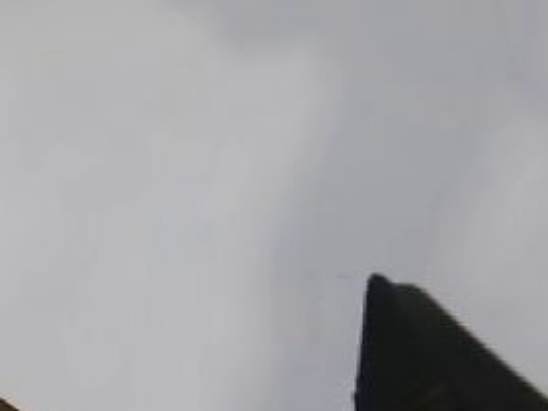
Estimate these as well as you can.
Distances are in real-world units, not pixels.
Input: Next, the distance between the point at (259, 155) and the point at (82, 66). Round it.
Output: approximately 4 inches
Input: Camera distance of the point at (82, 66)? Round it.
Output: approximately 18 inches
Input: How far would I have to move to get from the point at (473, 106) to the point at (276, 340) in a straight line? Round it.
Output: approximately 6 inches
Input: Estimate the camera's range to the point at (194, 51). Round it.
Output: approximately 19 inches
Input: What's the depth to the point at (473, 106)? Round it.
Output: approximately 20 inches
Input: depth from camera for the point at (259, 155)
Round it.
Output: approximately 18 inches
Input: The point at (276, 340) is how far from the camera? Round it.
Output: approximately 18 inches
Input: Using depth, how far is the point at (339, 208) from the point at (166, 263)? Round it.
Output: approximately 3 inches
